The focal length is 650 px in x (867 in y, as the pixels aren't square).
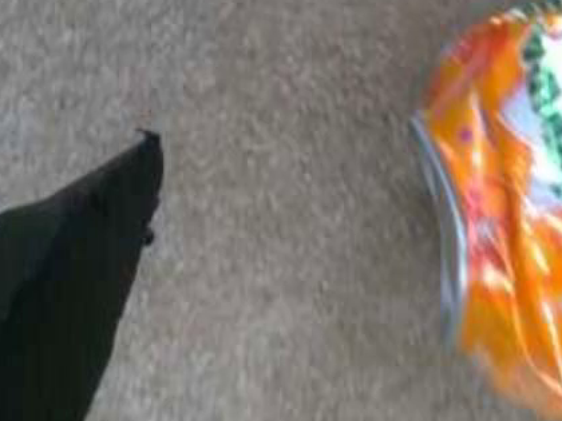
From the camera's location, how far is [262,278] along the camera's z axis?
0.731ft

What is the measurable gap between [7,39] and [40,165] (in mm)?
32

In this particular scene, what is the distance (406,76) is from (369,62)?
0.48 inches

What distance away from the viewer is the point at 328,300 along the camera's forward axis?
221mm

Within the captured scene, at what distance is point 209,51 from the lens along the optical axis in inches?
8.39

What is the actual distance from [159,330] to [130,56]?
0.229 ft

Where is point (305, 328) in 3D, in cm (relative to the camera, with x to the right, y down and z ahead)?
(0.9, 3.0, 22.4)

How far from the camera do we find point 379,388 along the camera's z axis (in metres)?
0.22

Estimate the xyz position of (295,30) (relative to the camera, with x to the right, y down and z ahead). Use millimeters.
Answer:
(5, -44, 208)

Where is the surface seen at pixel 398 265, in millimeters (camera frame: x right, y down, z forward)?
(40, 14, 216)

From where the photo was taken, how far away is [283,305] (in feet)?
0.73

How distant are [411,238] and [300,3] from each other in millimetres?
69

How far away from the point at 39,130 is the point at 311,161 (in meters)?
0.09

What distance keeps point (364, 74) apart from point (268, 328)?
0.07m

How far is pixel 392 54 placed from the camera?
204 millimetres

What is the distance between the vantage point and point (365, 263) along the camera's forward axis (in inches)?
8.58

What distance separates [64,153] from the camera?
0.22 m

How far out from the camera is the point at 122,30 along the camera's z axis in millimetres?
215
